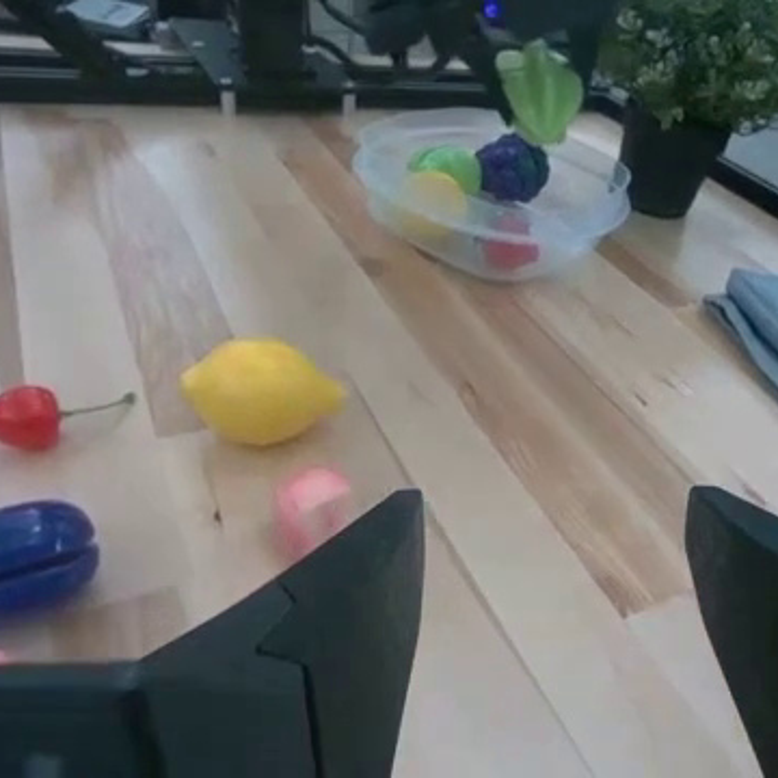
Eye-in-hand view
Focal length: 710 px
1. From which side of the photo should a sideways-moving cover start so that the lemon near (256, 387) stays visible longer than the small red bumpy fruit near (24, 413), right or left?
left
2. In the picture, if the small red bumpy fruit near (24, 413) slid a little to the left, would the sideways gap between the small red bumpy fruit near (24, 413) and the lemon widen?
yes
